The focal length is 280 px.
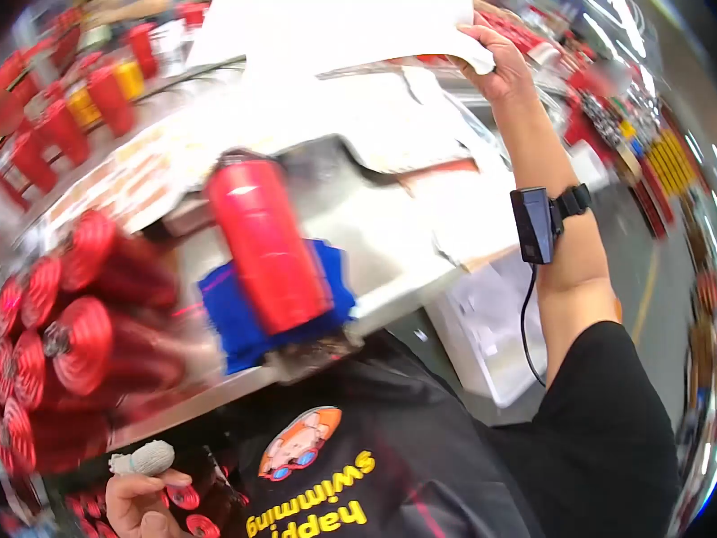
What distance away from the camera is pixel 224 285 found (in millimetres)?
312

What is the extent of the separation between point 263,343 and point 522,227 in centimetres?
29.2

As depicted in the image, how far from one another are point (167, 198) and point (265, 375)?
26.4 centimetres

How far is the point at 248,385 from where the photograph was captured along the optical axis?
278 mm

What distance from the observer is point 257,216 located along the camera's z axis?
0.813 ft

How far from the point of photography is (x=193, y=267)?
1.060ft

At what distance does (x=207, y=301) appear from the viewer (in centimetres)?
31.3

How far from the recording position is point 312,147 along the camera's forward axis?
1.287ft

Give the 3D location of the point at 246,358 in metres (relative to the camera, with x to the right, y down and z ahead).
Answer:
(-0.128, 0.103, 0.288)

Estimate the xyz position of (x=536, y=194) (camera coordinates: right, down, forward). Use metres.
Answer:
(0.156, -0.067, 0.200)

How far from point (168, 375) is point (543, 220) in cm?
42.4

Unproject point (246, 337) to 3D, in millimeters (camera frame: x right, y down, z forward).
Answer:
(-130, 79, 298)

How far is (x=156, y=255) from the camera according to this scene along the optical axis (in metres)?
0.312

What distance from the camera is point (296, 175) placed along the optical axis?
39.4 centimetres

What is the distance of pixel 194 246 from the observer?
330 mm
